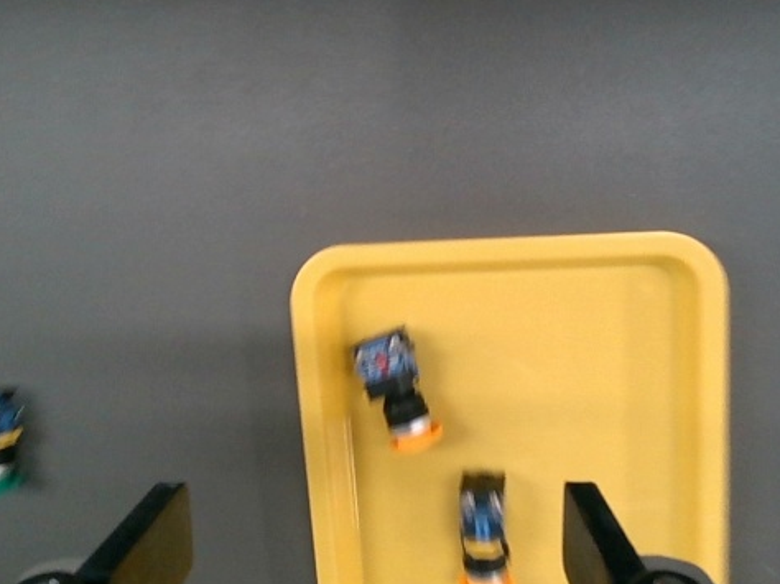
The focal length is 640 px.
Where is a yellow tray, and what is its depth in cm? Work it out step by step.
Position in the image: (571, 352)
Edges: (306, 463), (727, 446)
Span in the image = √((727 − 306)² + (463 − 446)²) = 421 px
Actual span ≈ 27.0 cm
Depth = focal length × actual span / span in the image = 640 × 27.0 / 421 = 41.0 cm
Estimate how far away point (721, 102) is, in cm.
38.5
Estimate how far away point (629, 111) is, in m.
0.394
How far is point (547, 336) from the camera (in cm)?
42.3
